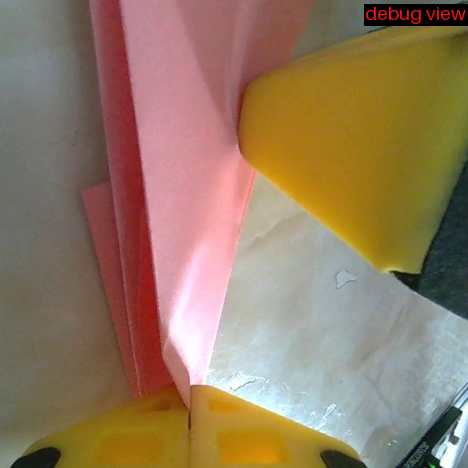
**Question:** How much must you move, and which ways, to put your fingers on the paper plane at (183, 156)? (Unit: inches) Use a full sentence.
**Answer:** The gripper-frame move from the fingertips to the paper plane at (183, 156) is 0.1 inches to the left, 2.2 inches up and 0.2 inches forward.

